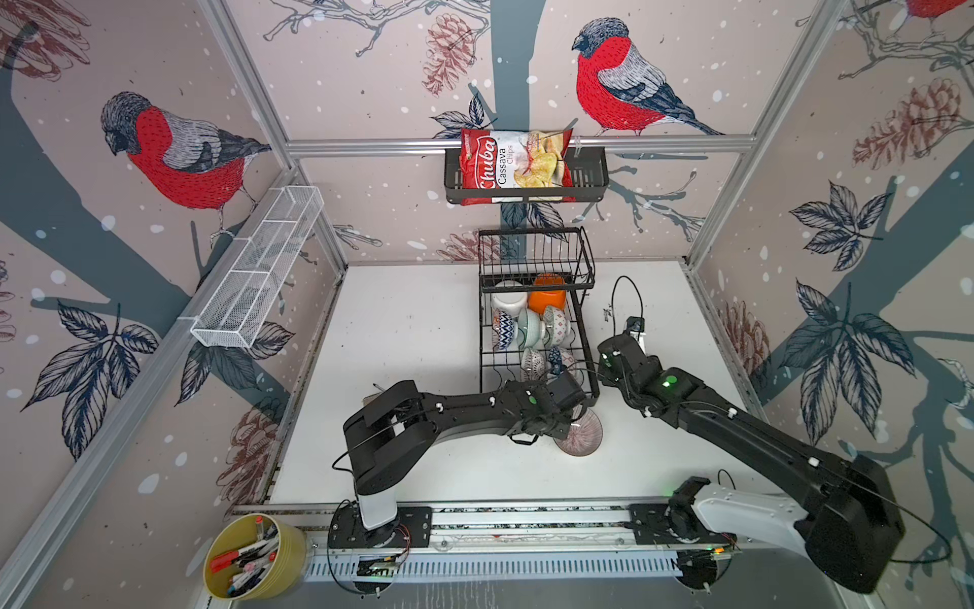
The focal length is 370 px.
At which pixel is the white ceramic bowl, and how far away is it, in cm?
(510, 297), 104.0 cm
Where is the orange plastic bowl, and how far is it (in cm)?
(537, 301), 103.6 cm
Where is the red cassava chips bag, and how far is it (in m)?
(489, 160), 0.896 m
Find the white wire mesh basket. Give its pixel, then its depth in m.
(236, 311), 0.717 m
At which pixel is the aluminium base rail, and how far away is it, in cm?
(545, 540), 73.5 cm
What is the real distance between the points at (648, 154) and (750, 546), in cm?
91.9
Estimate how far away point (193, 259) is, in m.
0.698
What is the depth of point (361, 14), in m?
0.760
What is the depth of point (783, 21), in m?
0.771
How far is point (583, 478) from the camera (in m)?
0.815
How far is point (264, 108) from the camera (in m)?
0.854
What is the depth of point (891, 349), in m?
0.634
